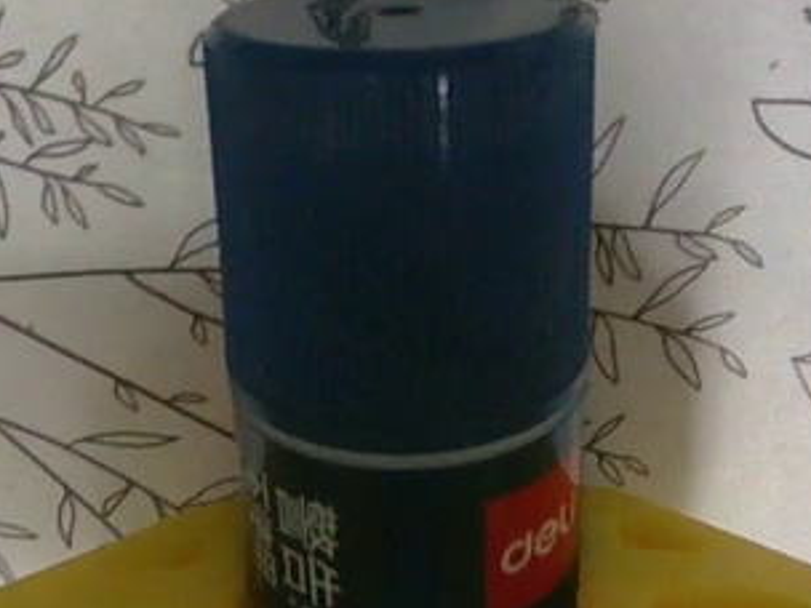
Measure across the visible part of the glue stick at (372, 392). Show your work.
Real span ~ 2.4 cm
Edges: (233, 392), (582, 392)
Span in pixels = 582 - 233 = 349 px
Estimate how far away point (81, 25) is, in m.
0.080
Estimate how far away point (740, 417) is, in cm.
9.1
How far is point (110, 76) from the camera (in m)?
0.082
